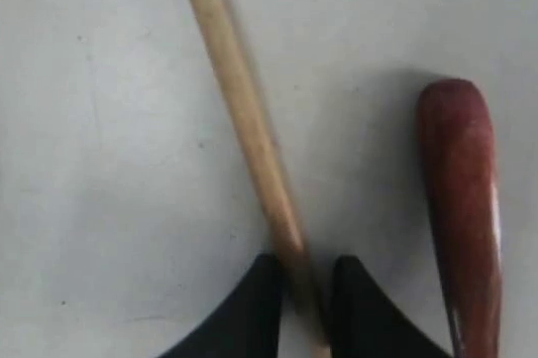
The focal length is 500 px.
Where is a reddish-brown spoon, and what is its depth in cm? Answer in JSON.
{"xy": [464, 198], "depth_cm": 10.9}
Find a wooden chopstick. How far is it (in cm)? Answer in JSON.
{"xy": [245, 117], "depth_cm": 11.2}
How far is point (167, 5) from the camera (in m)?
0.105
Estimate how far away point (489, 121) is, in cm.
10.8
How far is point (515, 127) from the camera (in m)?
0.113
